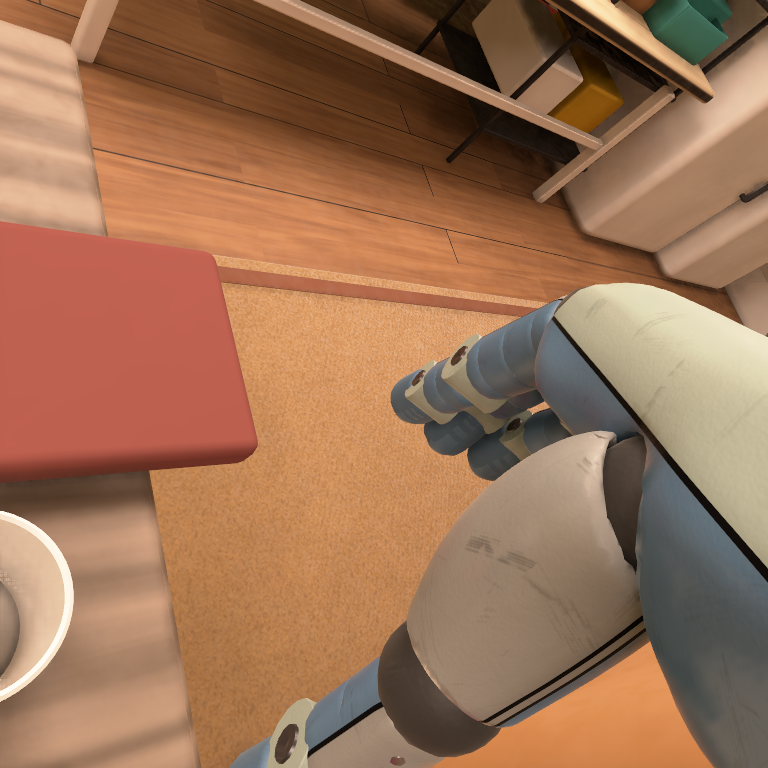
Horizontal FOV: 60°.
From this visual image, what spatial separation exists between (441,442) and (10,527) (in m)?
0.254

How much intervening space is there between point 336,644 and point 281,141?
1406 mm

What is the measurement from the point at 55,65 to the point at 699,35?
2.297 meters

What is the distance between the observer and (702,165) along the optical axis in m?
2.696

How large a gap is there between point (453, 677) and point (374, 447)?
62.20 inches

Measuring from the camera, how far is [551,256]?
8.980 feet

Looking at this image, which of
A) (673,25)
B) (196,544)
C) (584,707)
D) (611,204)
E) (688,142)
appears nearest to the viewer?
(584,707)

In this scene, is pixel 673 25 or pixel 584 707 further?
pixel 673 25

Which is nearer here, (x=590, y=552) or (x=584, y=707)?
(x=590, y=552)

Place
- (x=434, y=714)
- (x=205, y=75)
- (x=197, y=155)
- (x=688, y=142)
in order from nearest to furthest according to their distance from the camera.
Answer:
(x=434, y=714), (x=197, y=155), (x=205, y=75), (x=688, y=142)

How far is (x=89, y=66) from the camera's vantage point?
164.3 cm

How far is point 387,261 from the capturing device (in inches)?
80.48

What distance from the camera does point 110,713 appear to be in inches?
15.63

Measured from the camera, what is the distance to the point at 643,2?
2158 mm

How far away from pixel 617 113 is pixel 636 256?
745 mm

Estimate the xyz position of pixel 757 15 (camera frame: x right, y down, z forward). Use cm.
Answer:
(135.3, -133.5, 242.6)

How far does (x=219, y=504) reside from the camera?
4.377 feet

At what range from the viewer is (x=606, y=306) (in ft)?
0.331

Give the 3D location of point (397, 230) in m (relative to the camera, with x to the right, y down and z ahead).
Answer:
(0.043, -0.492, 2.147)

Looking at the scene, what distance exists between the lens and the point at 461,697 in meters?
0.082

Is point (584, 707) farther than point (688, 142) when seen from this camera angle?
No

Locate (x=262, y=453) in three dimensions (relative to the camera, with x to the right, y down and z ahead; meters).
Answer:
(-0.263, 0.150, 1.448)

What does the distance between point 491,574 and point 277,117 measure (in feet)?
6.997
